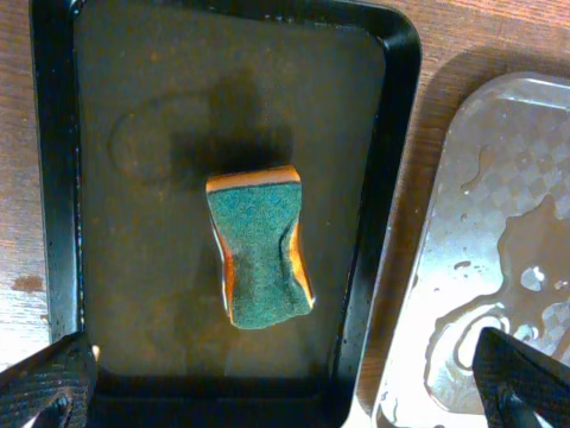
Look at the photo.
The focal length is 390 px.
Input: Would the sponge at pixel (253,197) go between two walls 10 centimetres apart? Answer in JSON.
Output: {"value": true}
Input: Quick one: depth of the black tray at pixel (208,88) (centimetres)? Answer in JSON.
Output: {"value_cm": 22.8}
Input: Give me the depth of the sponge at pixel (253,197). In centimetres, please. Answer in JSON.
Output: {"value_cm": 21.7}
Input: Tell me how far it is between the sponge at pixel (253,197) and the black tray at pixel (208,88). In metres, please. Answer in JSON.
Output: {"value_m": 0.072}
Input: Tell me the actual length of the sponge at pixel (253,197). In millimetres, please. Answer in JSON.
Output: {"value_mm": 97}
